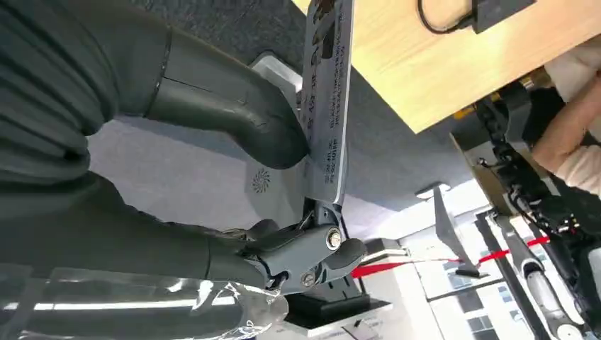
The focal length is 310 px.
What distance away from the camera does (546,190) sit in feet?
5.065

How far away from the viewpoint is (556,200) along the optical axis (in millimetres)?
1445

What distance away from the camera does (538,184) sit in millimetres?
1570

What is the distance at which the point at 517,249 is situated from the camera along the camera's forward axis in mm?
1528

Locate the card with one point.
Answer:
(327, 100)

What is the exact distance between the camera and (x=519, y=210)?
1.654 m

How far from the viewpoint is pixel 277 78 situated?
54.03 inches
